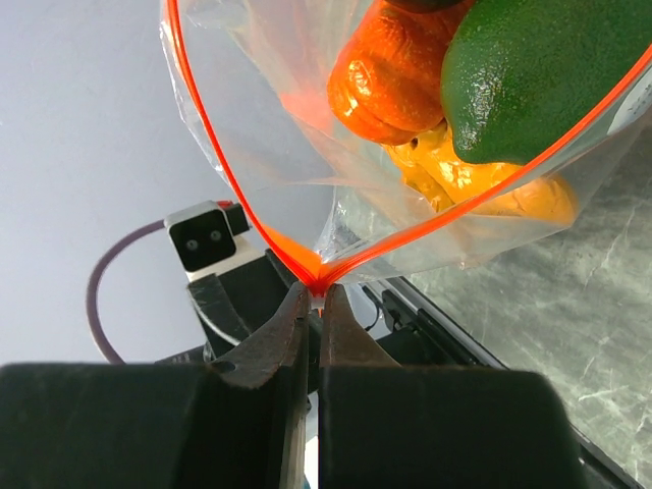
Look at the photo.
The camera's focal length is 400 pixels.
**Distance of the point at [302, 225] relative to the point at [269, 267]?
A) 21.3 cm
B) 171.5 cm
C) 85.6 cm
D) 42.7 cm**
D

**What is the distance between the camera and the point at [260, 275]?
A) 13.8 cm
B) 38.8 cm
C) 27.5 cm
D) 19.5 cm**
C

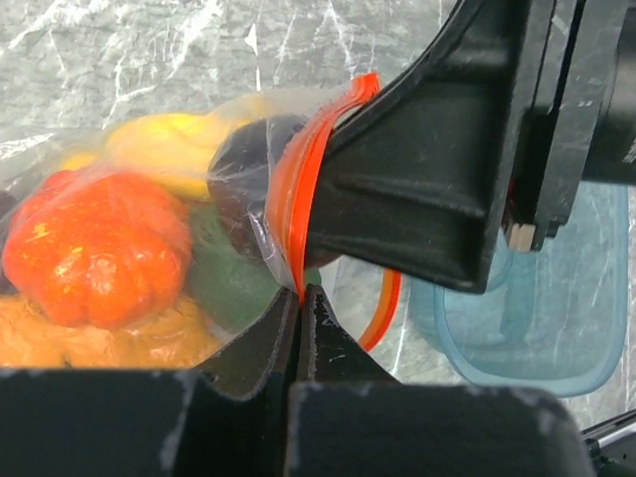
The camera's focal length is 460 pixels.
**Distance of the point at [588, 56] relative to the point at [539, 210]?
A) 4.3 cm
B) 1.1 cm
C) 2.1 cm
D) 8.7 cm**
A

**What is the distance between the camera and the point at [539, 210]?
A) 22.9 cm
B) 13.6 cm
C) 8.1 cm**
B

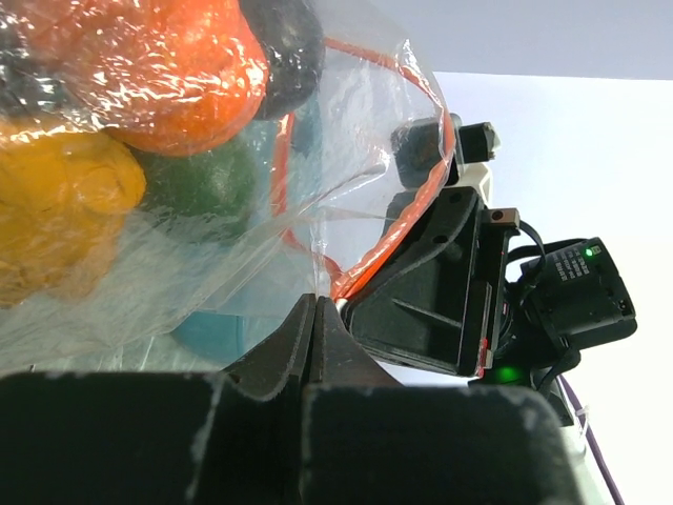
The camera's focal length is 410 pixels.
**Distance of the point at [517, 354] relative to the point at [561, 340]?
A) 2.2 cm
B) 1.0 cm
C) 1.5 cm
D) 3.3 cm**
D

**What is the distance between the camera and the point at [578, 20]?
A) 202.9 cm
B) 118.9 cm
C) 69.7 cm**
C

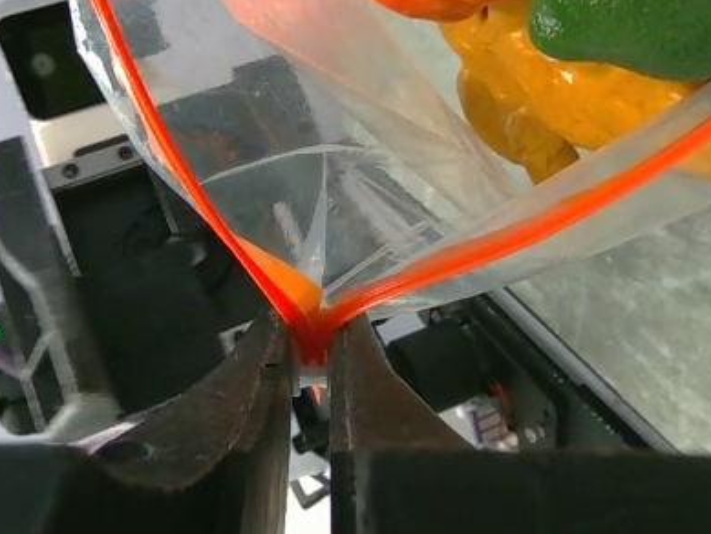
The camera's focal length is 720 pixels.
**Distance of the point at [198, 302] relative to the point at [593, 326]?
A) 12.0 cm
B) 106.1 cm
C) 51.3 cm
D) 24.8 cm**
D

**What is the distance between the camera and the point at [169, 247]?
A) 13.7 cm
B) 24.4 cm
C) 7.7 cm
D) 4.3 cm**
B

